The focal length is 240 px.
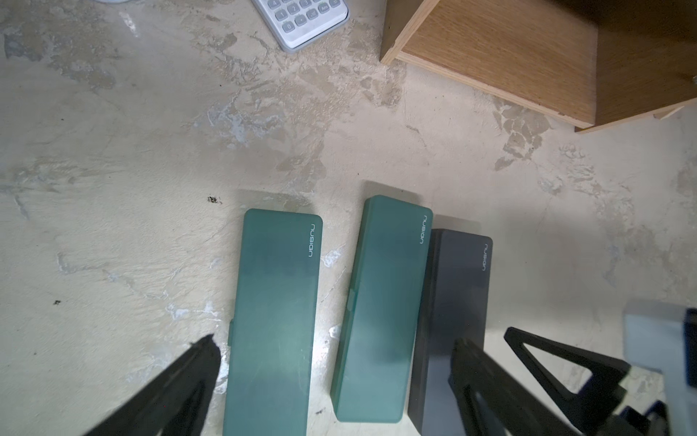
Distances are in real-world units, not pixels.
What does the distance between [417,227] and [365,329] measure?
104 millimetres

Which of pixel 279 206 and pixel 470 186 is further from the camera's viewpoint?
pixel 470 186

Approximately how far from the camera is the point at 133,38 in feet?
0.67

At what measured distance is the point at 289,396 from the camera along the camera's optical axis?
20.2cm

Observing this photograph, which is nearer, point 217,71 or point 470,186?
point 217,71

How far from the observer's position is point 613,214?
0.36 meters

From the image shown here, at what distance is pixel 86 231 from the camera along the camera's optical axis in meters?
0.19

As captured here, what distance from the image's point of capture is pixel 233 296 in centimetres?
21.9

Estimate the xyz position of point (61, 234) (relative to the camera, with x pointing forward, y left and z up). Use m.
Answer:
(0.187, 0.212, -0.016)

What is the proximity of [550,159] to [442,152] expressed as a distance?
0.572 feet

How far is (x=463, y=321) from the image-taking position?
0.831ft

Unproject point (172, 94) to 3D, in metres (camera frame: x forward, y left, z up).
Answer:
(0.211, 0.143, 0.095)

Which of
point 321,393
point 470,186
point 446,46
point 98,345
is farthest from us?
point 470,186

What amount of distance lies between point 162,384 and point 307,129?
213 mm

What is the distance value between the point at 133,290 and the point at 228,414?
0.12 m

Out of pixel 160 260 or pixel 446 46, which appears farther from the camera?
pixel 446 46

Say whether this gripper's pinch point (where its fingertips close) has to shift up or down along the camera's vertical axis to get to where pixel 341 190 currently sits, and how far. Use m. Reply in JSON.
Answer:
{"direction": "up", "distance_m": 0.071}

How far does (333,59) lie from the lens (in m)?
0.25

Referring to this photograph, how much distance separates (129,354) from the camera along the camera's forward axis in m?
0.20

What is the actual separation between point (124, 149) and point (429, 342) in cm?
31.9

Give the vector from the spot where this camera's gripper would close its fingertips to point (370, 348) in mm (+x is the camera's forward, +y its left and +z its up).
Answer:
(130, -30, -68)

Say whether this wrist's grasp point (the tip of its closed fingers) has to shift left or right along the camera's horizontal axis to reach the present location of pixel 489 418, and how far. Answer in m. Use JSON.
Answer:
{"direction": "right", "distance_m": 0.050}

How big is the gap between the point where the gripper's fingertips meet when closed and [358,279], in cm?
13.4

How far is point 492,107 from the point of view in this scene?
30.7 cm

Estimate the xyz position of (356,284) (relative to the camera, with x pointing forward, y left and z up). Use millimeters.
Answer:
(227, -17, -63)

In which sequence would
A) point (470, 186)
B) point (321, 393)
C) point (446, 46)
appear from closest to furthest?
point (321, 393)
point (446, 46)
point (470, 186)

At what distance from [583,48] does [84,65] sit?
0.55 meters
